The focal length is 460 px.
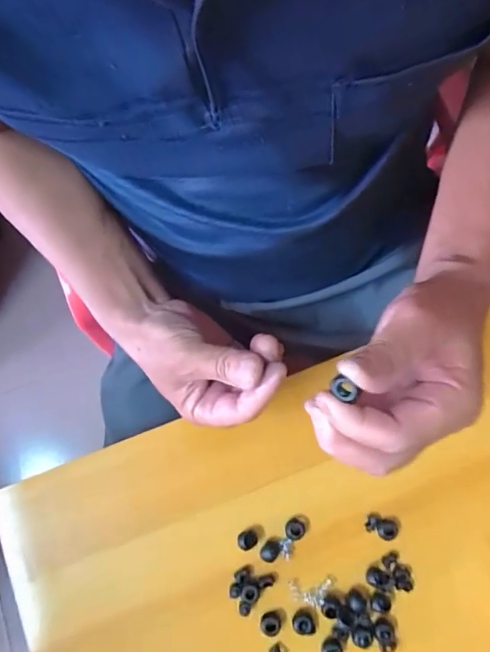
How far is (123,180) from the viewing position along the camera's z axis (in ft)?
1.108

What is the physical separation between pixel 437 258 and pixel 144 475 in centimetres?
30.7

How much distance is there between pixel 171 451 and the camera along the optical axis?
0.445 metres

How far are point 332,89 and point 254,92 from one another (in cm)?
3.9

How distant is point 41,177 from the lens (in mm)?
359

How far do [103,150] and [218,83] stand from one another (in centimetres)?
9.0

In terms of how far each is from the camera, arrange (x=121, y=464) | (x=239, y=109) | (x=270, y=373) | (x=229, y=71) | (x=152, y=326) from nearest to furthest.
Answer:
1. (x=229, y=71)
2. (x=239, y=109)
3. (x=270, y=373)
4. (x=152, y=326)
5. (x=121, y=464)

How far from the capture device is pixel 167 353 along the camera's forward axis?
0.314 m

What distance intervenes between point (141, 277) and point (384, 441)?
22.6 centimetres

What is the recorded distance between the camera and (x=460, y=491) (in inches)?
15.22

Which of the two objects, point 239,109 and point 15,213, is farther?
point 15,213

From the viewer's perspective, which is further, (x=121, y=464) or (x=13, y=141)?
(x=121, y=464)

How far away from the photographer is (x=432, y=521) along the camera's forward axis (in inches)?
14.97

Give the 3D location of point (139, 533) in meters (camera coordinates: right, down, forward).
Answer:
(-0.092, 0.181, 0.405)

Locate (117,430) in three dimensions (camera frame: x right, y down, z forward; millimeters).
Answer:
(-120, 98, 435)

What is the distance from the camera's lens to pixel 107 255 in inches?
14.38

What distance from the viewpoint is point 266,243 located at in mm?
359

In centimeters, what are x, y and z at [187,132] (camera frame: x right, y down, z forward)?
(-3.2, -10.8, 25.9)

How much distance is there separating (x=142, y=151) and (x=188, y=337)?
121mm

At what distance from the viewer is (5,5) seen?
196mm

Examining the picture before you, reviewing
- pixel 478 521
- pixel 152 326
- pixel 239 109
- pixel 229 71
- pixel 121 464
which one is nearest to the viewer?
pixel 229 71

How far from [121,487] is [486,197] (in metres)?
0.366

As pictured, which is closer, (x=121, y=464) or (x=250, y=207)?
(x=250, y=207)
